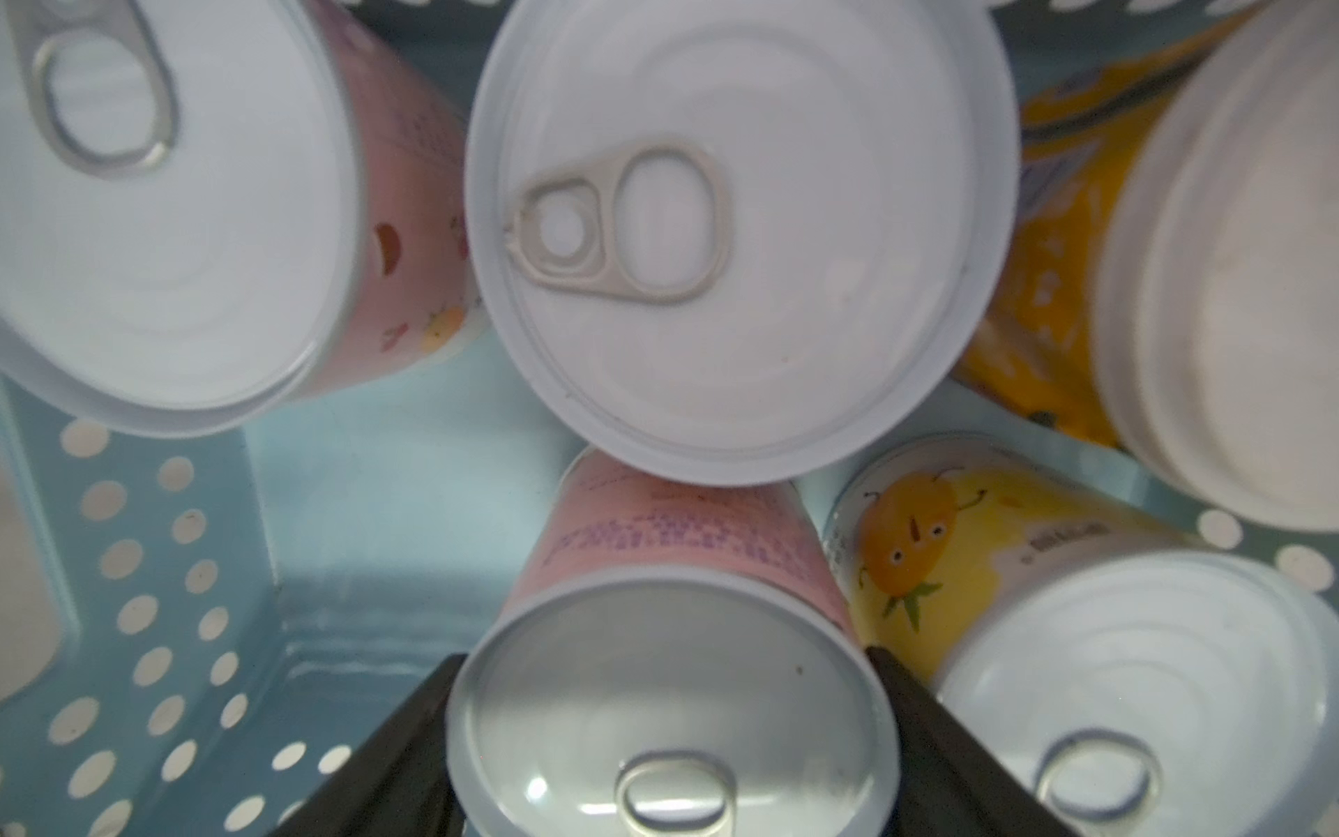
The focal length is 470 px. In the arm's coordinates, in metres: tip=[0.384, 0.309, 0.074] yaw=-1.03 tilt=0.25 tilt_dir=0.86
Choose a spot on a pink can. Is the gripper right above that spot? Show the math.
Pink can: at (667, 697)
Spot straight below the gripper: (664, 676)
Error right in the image ≈ 0.002 m
Error up in the image ≈ 0.015 m, ignoring height (the point only appears below the landing spot because of the viewpoint)
Image right, in the arm's axes = (cos(yaw), sin(yaw)) = (cos(-1.03), sin(-1.03)) = (0.515, -0.857)
Image up, in the arm's axes = (-sin(yaw), cos(yaw)) = (0.857, 0.515)
Move = error right * image right + error up * image up = 0.002 * (0.515, -0.857) + 0.015 * (0.857, 0.515) = (0.014, 0.006) m
Goal = tip + move = (0.384, 0.309) + (0.014, 0.006) = (0.398, 0.315) m
Length of the move = sqrt(0.014^2 + 0.006^2) = 0.015 m
Lined up (within 0.02 m)? 0.015 < 0.02, so yes
